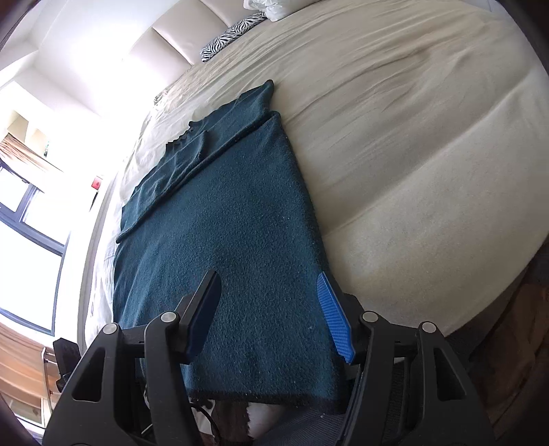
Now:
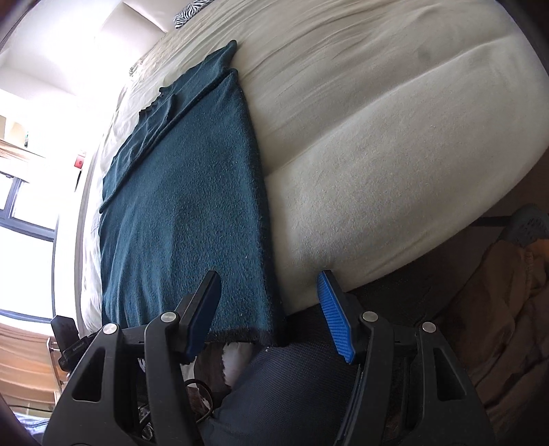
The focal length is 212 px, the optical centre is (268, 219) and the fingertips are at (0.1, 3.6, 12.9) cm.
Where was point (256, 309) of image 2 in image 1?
[314, 378]
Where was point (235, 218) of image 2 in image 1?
[290, 282]
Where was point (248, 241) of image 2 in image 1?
[310, 310]
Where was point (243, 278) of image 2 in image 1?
[302, 348]
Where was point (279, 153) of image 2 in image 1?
[336, 212]
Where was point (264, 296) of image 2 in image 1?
[330, 367]
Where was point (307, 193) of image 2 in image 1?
[376, 262]
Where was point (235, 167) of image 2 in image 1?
[287, 224]
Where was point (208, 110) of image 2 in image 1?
[249, 154]
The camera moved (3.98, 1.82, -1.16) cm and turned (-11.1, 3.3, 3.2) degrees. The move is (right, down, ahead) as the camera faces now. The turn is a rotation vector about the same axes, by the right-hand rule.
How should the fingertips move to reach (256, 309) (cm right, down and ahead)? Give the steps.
In image 1: (314, 378)
Lens distortion: too large to triangulate
Estimated depth: about 15.5 cm
Right of the camera: about -0.9 cm
Down from the camera: about 7.0 cm
From the fingertips = (right, down, depth) - fingertips = (-0.9, 7.0, 15.5) - (0.1, 3.6, 12.9) = (-1.0, 3.4, 2.6) cm
Between the fingers? no
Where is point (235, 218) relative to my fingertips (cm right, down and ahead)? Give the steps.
In image 1: (290, 282)
Lens distortion: small
With the camera's turn undone = (290, 282) rotated by (11.1, -3.3, -3.2) degrees = (279, 238)
Parallax in x = 279 - 235 = 44 px
Pixels from centre = 279 - 268 = 11 px
Depth = (focal length * move right - pixels from centre * move ahead) / parallax = (212 * 3.98 - 11 * (-1.16)) / 44 = (843.76 - (-12.76)) / 44 = 856.52 / 44 = 19.5 cm
Right of the camera = (x - centre x) * depth / focal length = (235 - 268) * 19.5 / 212 = -3.0 cm
Down from the camera = (y - centre y) * depth / focal length = (218 - 219) * 19.5 / 212 = -0.1 cm
From the fingertips = (right, down, depth) - fingertips = (-3.0, -0.1, 19.5) - (0.1, 3.6, 12.9) = (-3.1, -3.7, 6.6) cm
Between the fingers? no
